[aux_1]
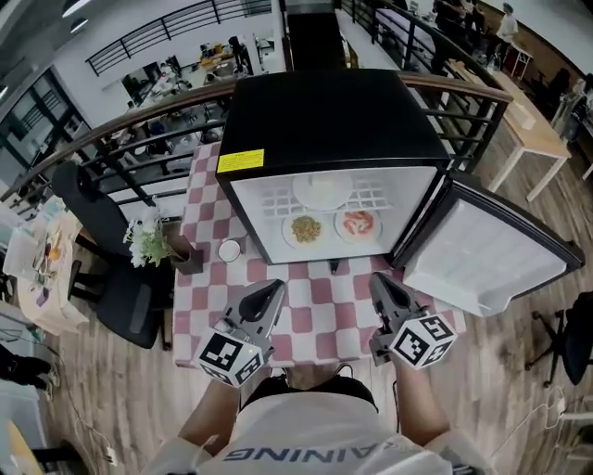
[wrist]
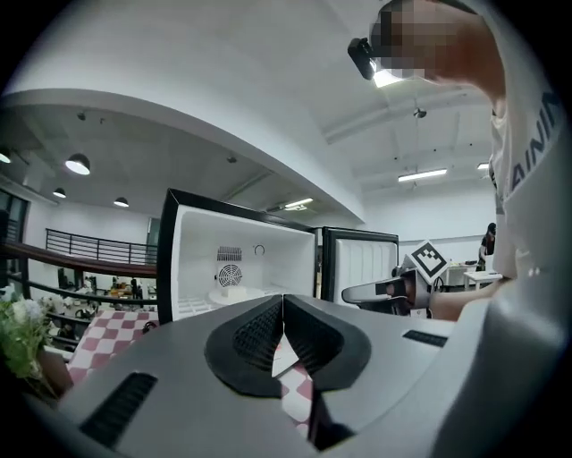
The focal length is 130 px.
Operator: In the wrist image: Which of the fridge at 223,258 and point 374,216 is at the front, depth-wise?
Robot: the fridge at 223,258
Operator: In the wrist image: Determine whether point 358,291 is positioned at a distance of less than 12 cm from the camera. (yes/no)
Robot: no
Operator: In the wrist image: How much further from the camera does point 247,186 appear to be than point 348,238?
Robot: ~334.5 cm
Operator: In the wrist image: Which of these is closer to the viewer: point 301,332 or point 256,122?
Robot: point 301,332
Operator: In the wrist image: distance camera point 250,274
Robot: ~48.1 cm
